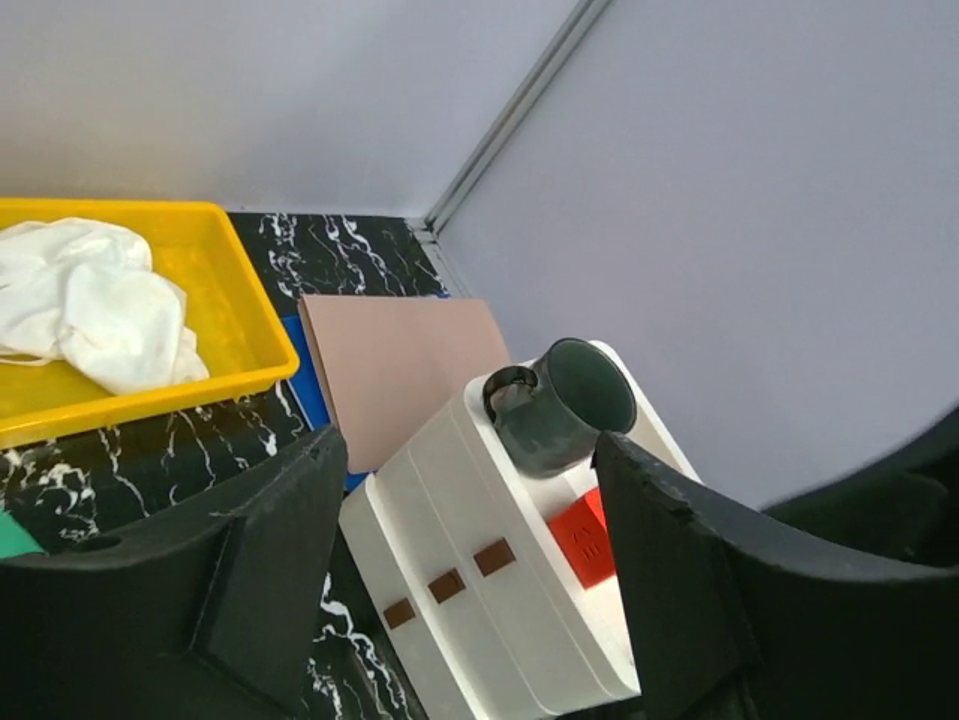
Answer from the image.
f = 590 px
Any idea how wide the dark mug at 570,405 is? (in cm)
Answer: 8.3
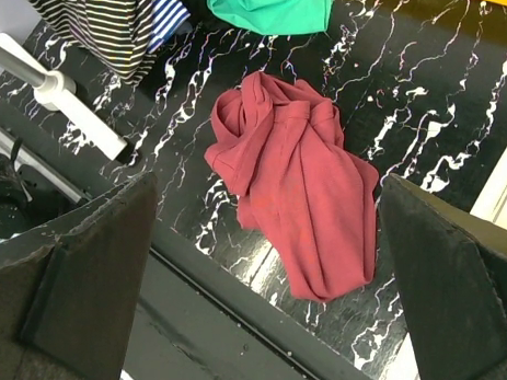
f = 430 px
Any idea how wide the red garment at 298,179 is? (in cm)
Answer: 14.0
